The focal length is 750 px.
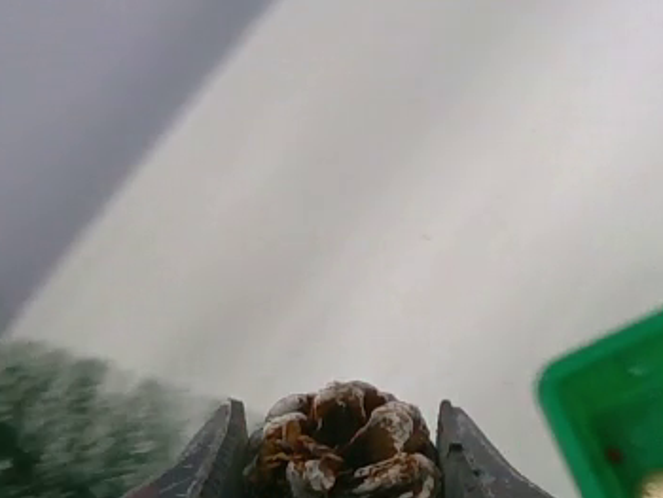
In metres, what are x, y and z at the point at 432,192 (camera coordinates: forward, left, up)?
(0.553, -0.075, 0.041)

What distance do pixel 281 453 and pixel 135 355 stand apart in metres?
0.522

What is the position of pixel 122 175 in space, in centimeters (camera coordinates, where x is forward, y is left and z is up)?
(73.8, 20.1, 7.0)

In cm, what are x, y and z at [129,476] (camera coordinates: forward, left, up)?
(26.1, 7.2, -8.1)

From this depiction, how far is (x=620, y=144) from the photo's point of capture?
499mm

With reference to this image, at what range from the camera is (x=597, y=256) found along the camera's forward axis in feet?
1.542

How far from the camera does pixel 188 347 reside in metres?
0.597

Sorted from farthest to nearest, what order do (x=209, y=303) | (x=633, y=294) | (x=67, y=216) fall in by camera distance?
(x=67, y=216) > (x=209, y=303) > (x=633, y=294)

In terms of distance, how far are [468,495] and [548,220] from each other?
1.396 ft

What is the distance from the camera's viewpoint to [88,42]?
750 mm

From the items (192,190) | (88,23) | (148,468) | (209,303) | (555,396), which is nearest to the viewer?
(148,468)

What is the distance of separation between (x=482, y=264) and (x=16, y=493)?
0.347 metres

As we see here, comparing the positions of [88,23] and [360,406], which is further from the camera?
[88,23]

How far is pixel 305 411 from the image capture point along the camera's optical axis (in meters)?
0.133

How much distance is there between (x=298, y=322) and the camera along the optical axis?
0.557 meters

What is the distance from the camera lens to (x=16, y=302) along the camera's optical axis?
81.8cm

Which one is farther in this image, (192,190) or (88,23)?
(88,23)

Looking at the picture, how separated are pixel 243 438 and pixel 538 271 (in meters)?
0.390

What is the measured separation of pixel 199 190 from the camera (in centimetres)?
67.5

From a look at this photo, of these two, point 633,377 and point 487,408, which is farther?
point 487,408

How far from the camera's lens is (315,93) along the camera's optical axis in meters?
0.660

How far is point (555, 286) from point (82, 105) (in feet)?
1.717

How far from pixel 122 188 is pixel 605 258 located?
18.14 inches
